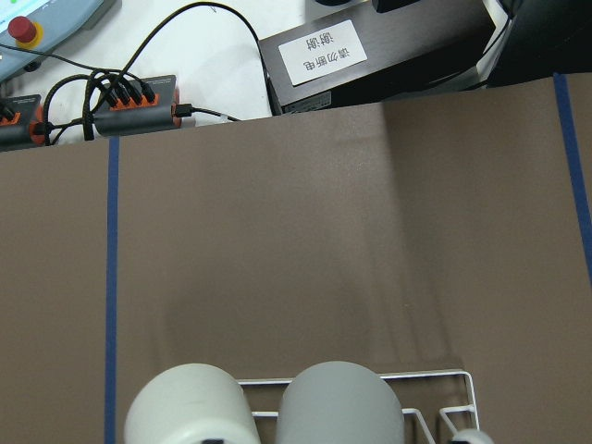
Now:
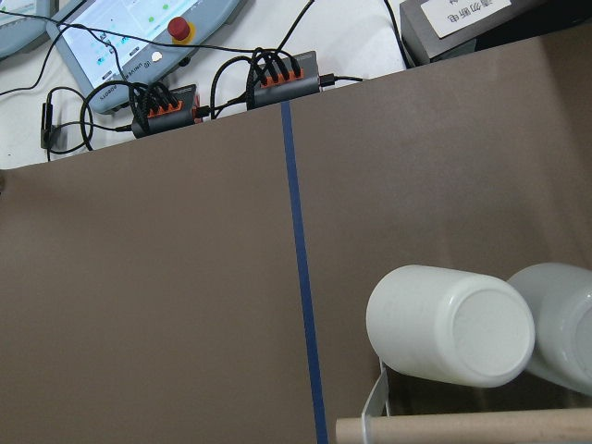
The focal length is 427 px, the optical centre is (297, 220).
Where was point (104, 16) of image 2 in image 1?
out of view
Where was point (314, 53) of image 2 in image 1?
[173, 77]
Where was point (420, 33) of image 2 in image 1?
[274, 77]
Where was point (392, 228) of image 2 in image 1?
[213, 295]
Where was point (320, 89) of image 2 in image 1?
[174, 119]
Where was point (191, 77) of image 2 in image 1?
[38, 84]
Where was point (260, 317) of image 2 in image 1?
[59, 387]
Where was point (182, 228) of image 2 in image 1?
out of view
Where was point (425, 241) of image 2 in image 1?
[245, 314]
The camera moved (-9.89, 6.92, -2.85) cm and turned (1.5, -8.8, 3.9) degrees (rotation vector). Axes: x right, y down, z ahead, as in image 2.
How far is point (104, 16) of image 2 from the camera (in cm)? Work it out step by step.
In image 1: out of view, so can't triangulate
Depth ≈ 65.5 cm
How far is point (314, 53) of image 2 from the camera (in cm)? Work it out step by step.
In image 1: (173, 77)
Lens distortion: small
Without the rotation = (173, 77) rotated by (-1.5, 8.8, -3.9) degrees = (234, 100)
Parallax in x = 234 - 314 = -80 px
Pixels from centre = 234 - 297 = -63 px
Depth = (focal length · move right - pixels from centre · move ahead) / parallax = (427 · (-9.89) - (-63) · (-2.85)) / (-80) = (-4223.03 - 179.55) / (-80) = -4402.58 / (-80) = 55.0 cm
